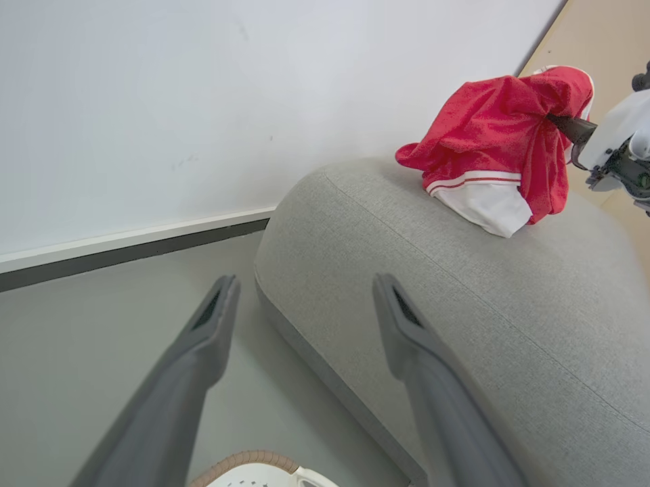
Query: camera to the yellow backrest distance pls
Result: can't see any yellow backrest
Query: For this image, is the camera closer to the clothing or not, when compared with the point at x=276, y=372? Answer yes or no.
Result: yes
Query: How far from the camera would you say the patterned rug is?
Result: no patterned rug in this image
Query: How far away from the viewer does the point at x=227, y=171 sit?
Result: 66.2 centimeters
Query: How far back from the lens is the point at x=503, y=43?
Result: 124.7 centimeters
